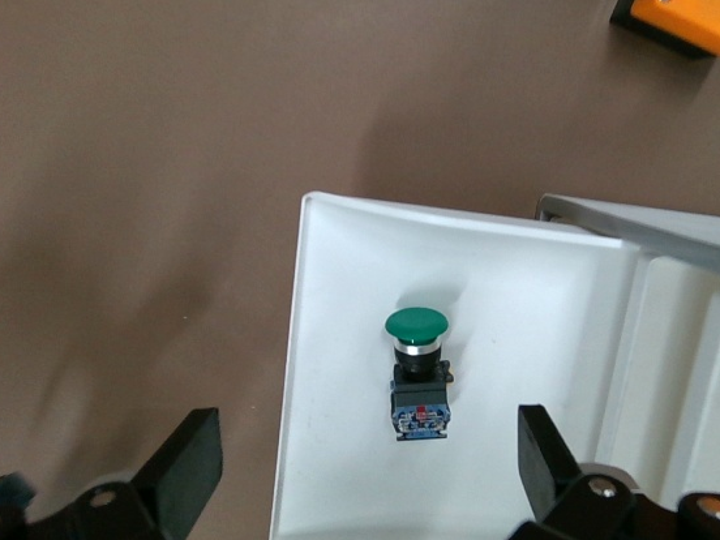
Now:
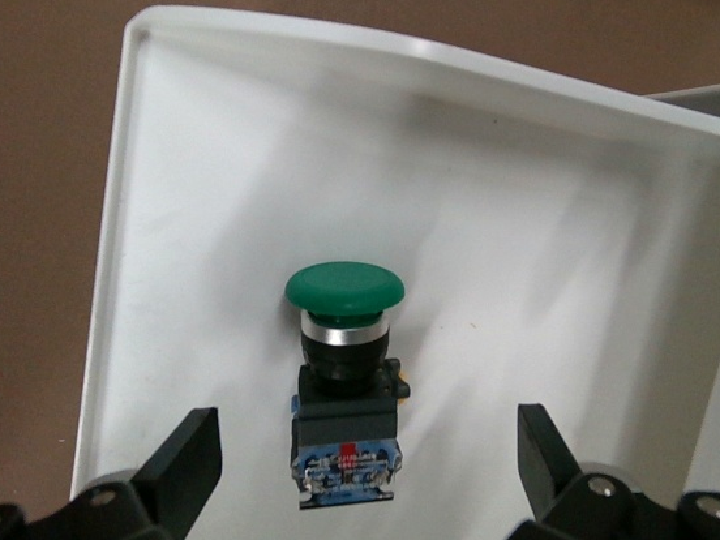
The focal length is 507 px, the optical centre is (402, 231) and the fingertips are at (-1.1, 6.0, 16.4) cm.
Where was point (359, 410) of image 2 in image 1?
[426, 388]
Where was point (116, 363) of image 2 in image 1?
[299, 363]
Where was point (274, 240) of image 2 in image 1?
[378, 297]
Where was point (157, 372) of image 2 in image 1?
[319, 367]
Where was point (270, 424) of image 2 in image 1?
[379, 395]
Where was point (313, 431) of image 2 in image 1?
[402, 399]
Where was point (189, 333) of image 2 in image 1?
[335, 346]
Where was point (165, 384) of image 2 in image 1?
[323, 374]
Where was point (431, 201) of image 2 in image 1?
[465, 272]
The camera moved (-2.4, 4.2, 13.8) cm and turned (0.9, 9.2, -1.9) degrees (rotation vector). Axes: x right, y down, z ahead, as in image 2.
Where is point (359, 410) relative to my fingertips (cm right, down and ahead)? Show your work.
Same point in image 1: (426, 388)
Lens distortion: small, but the parallax is too slight for a reliable depth
Depth by eye ~ 16.1 cm
Right of the camera = (x - centre x) * depth / focal length = (359 - 402) * 16.1 / 507 = -1.4 cm
Down from the camera = (y - centre y) * depth / focal length = (410 - 231) * 16.1 / 507 = 5.7 cm
Offset = (right, down, depth) - fingertips = (-1.4, 5.7, 16.1) - (-1.1, 6.0, 16.4) = (-0.3, -0.3, -0.3) cm
Is that point where the fingertips would close? yes
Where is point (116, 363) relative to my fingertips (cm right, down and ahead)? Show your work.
Same point in image 1: (299, 363)
Lens distortion: small
Without the rotation = (299, 363) rotated by (-0.9, -9.2, 1.9) degrees = (205, 373)
Parallax in x = 205 - 116 = 89 px
Pixels from centre = 205 - 402 = -197 px
Depth = (focal length * move right - pixels from centre * move ahead) / parallax = (507 * (-2.4) - (-197) * 13.8) / 89 = (-1216.8 - (-2718.6)) / 89 = 1501.8 / 89 = 16.9 cm
Right of the camera = (x - centre x) * depth / focal length = (116 - 402) * 16.9 / 507 = -9.5 cm
Down from the camera = (y - centre y) * depth / focal length = (363 - 231) * 16.9 / 507 = 4.4 cm
Offset = (right, down, depth) - fingertips = (-9.5, 4.4, 16.9) - (-1.1, 6.0, 16.4) = (-8.4, -1.6, 0.5) cm
Is that point where the fingertips would close? no
